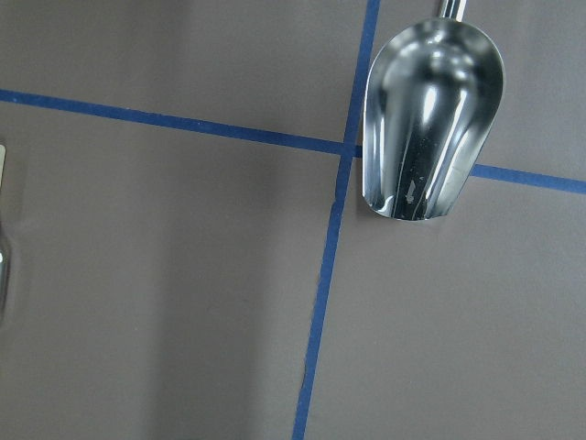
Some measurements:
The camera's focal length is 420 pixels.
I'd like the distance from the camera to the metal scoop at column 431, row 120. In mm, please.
Around 308 mm
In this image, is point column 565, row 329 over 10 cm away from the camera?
Yes
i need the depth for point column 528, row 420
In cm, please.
Around 34.8 cm
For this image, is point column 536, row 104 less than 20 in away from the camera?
Yes
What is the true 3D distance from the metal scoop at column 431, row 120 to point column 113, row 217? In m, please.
Around 0.269 m
